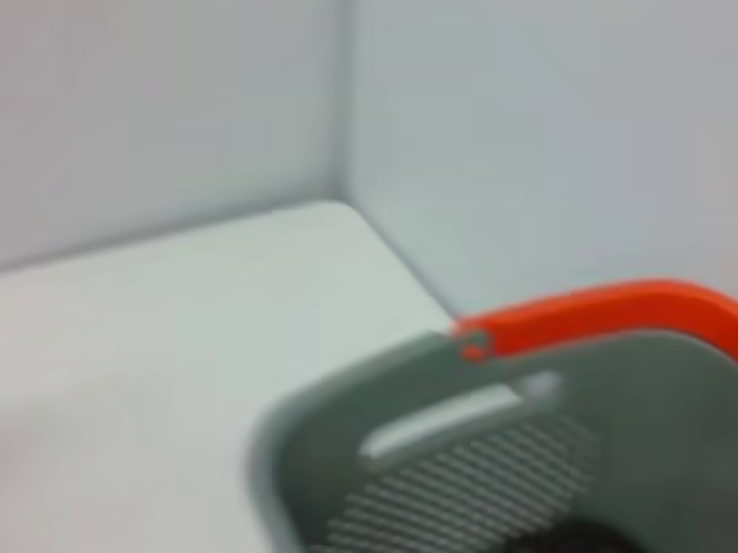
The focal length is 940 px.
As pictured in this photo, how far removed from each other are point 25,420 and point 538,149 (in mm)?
377

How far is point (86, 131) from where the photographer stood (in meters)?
0.678

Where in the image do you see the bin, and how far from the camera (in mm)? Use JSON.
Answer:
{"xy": [558, 474], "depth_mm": 517}

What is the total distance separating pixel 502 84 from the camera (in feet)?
2.012

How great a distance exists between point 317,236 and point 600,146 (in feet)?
1.000

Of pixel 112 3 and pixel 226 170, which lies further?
pixel 226 170

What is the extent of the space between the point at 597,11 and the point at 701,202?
0.391 ft

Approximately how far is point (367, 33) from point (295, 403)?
426 millimetres

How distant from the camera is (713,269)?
0.503 metres

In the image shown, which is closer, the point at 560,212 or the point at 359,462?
the point at 359,462

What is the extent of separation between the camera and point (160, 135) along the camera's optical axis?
28.01 inches

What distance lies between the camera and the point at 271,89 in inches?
28.96

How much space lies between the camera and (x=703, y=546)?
20.52 inches

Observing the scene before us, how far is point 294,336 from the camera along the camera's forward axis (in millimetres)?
697

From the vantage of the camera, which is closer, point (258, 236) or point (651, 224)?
point (651, 224)

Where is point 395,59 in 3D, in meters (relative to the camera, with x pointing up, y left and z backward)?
(0.167, -0.020, -0.725)

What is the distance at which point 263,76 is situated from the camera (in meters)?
0.725

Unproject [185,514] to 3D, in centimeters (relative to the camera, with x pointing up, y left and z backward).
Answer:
(-14.4, 11.1, -57.3)
